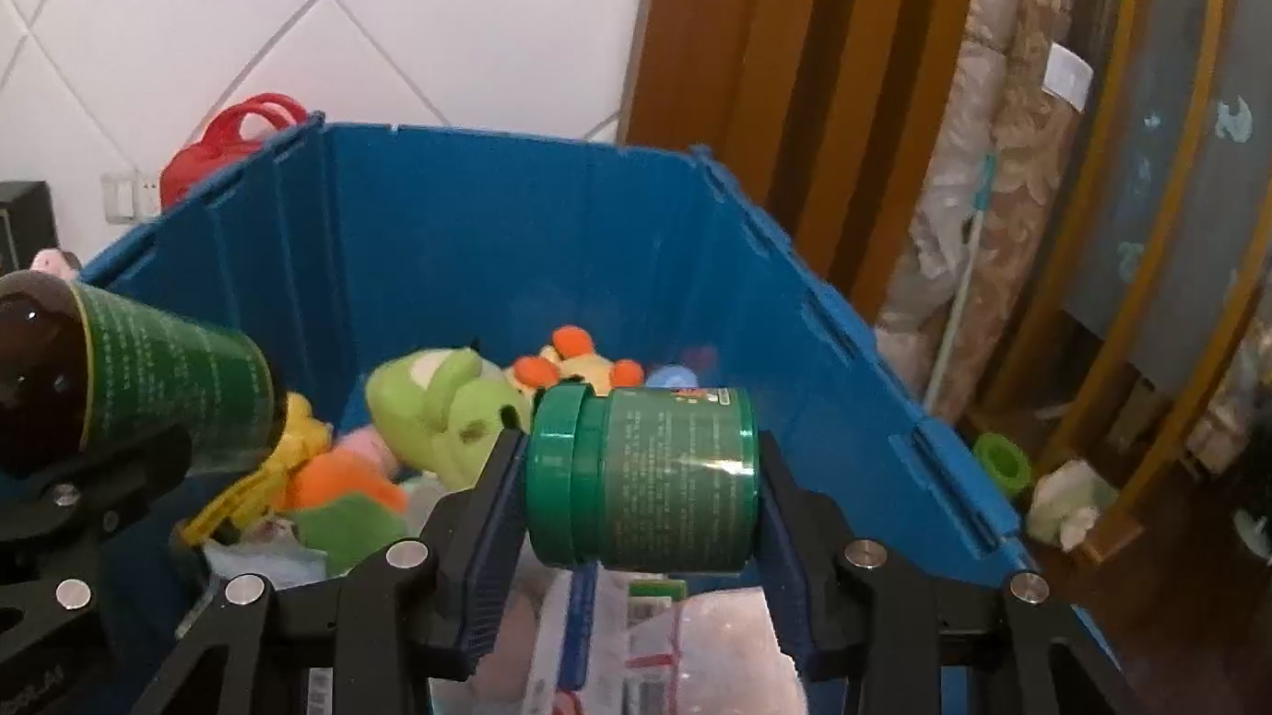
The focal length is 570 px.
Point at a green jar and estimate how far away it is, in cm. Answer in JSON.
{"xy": [649, 476], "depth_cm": 9.8}
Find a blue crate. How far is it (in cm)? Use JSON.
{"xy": [510, 236], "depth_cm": 56.0}
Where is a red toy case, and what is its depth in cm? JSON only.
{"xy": [225, 145], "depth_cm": 55.8}
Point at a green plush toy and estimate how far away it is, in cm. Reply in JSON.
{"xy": [446, 404], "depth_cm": 34.4}
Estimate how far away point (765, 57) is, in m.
0.651
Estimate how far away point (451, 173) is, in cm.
52.5
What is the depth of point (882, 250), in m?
0.843
